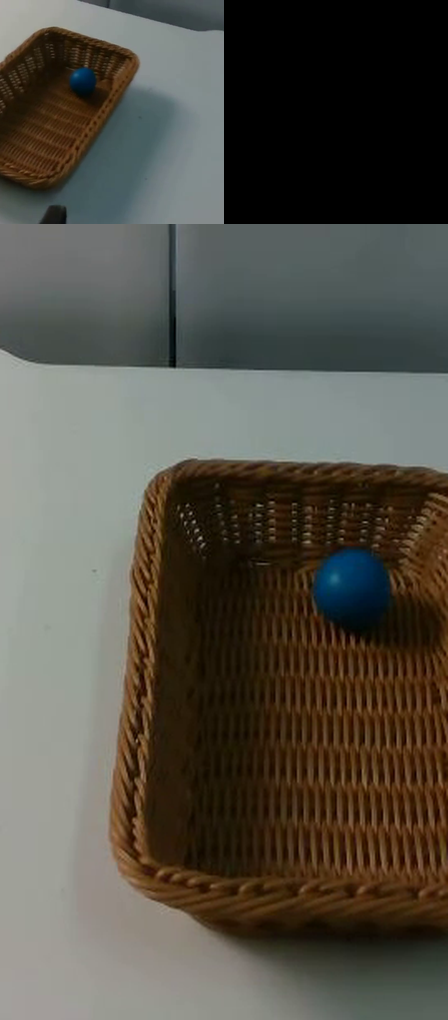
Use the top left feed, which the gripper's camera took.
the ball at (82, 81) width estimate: 4.2 centimetres
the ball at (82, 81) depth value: 54.1 centimetres
